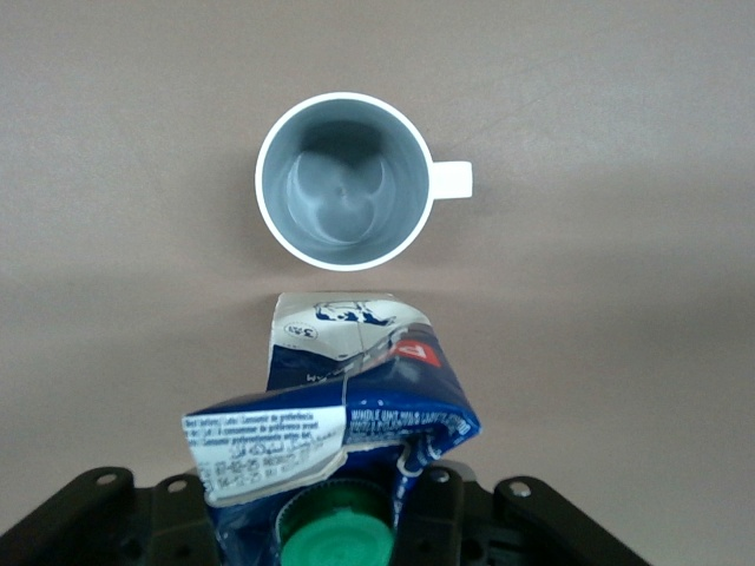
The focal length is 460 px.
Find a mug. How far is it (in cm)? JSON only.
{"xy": [345, 183], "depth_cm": 29.6}
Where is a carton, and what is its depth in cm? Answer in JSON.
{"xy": [342, 400], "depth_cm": 11.1}
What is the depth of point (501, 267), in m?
0.320
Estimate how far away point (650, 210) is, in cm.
32.3
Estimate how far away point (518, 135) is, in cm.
30.4
